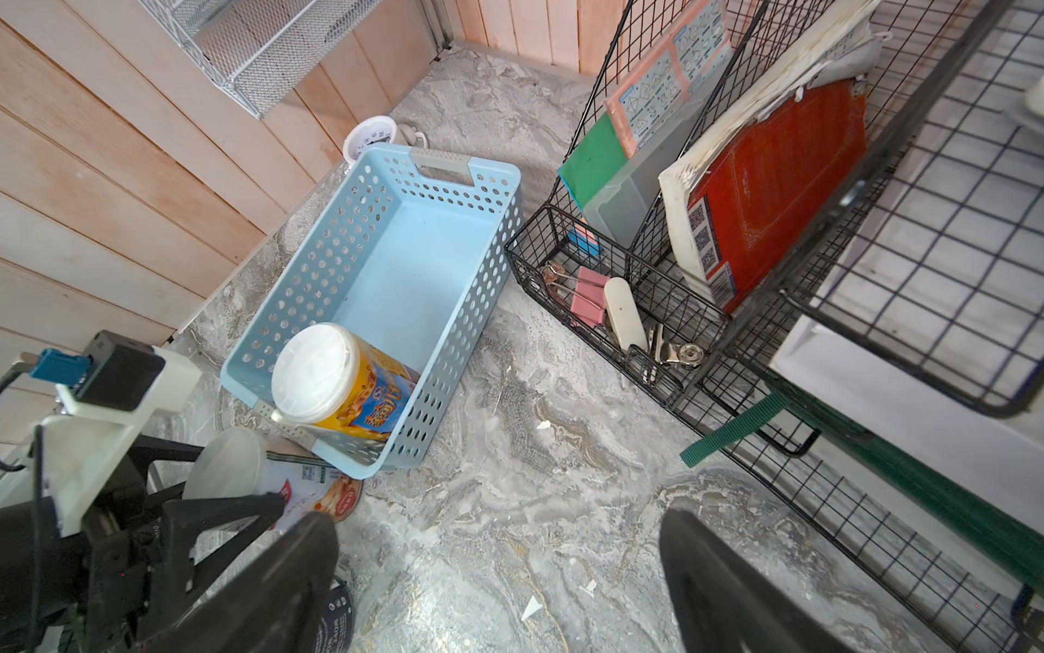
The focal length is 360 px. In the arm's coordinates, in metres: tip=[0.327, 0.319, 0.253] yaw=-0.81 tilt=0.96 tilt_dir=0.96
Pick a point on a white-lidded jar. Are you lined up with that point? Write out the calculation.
White-lidded jar: at (342, 386)
Where the gripper would land if it went straight down: (579, 525)
Error right in the picture: about -0.140 m
Error up in the picture: about 0.076 m
Picture right, in the arm's axes = (cos(yaw), sin(yaw)) = (cos(-0.81), sin(-0.81)) = (0.689, -0.724)
Picture up, in the arm's axes = (-sin(yaw), cos(yaw)) = (0.724, 0.689)
Move = error right * picture right + error up * picture up = -0.140 * (0.689, -0.724) + 0.076 * (0.724, 0.689) = (-0.041, 0.154) m
Goal = tip + move = (0.327, 0.319) + (-0.041, 0.154) = (0.286, 0.473) m
Length of the move = sqrt((-0.041)^2 + 0.154^2) = 0.159 m
Lined up (within 0.02 m)? 0.159 >= 0.02, so no
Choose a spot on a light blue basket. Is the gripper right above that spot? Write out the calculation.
Light blue basket: at (397, 268)
Where the gripper would land if it went straight down: (579, 525)
Error right in the picture: about -0.206 m
Error up in the picture: about 0.269 m
Picture right, in the arm's axes = (cos(yaw), sin(yaw)) = (cos(-0.81), sin(-0.81)) = (0.689, -0.724)
Picture up, in the arm's axes = (-sin(yaw), cos(yaw)) = (0.724, 0.689)
Move = error right * picture right + error up * picture up = -0.206 * (0.689, -0.724) + 0.269 * (0.724, 0.689) = (0.053, 0.334) m
Goal = tip + move = (0.327, 0.319) + (0.053, 0.334) = (0.380, 0.653) m
Length of the move = sqrt(0.053^2 + 0.334^2) = 0.338 m
Lined up (within 0.02 m)? 0.338 >= 0.02, so no
